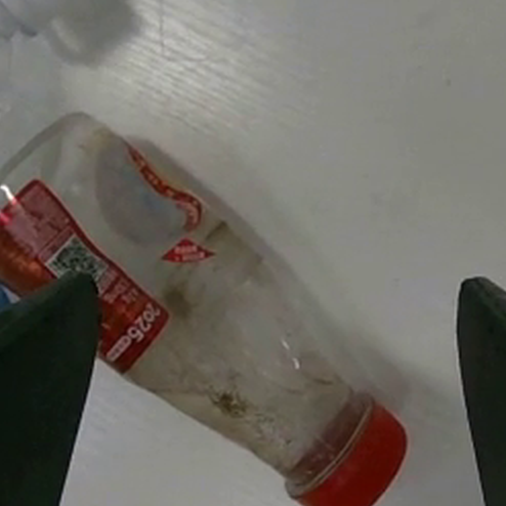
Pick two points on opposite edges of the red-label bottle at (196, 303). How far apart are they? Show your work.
Physical size ≈ 14.8 cm
Edge pixels: (6, 162), (402, 457)
Size in pixels = √((402 - 6)² + (457 - 162)²) = 494 px
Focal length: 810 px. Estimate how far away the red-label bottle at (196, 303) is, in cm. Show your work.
Distance = focal length × physical size / size in pixels = 810 × 14.8 / 494 = 24.3 cm
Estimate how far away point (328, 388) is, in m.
0.25
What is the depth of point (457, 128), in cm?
27.3
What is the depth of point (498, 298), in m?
0.13
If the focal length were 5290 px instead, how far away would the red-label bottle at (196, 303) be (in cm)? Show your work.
Distance = focal length × physical size / size in pixels = 5290 × 14.8 / 494 = 158.5 cm
